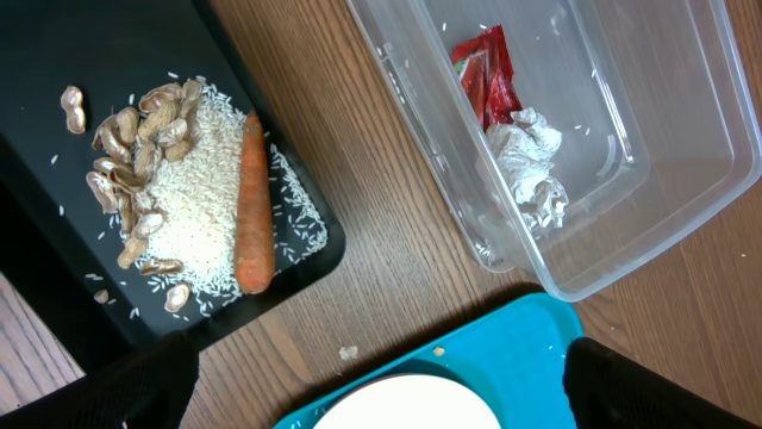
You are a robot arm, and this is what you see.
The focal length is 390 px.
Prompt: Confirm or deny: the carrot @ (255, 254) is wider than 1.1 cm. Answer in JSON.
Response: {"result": true}

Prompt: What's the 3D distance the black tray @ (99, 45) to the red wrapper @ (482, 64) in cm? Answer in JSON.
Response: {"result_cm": 26.5}

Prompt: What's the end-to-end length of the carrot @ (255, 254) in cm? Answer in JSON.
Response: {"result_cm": 12.4}

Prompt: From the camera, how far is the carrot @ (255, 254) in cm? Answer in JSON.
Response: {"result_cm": 26.3}

